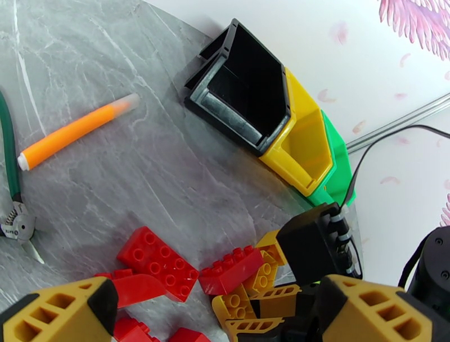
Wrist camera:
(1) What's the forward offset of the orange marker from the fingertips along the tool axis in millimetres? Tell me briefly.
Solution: Roughly 85 mm ahead of the tips.
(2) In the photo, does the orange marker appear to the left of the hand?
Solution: Yep.
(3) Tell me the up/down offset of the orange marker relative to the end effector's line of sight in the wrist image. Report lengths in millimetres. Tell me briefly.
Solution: Should be 40 mm up.
